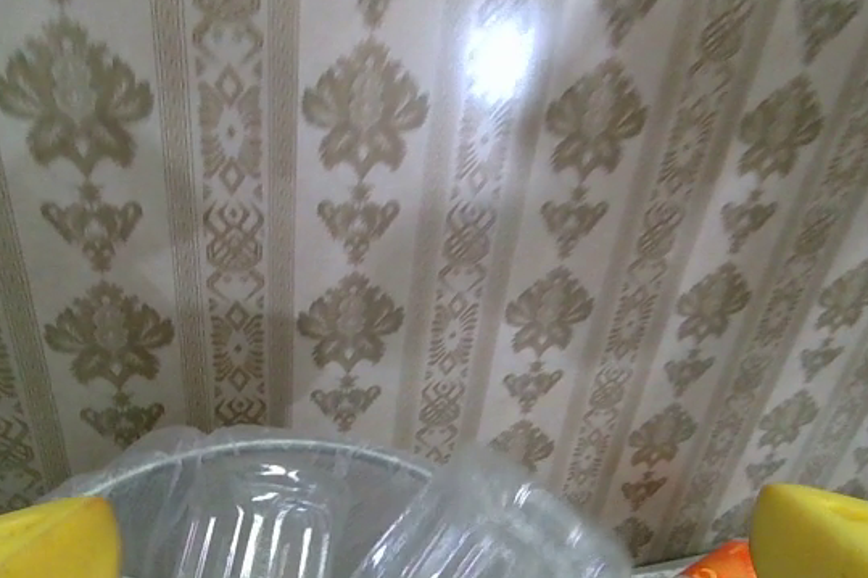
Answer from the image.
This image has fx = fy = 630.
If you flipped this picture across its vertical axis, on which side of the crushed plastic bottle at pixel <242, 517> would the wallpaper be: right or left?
left
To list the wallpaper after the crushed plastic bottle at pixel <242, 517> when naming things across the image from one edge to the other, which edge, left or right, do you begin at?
left
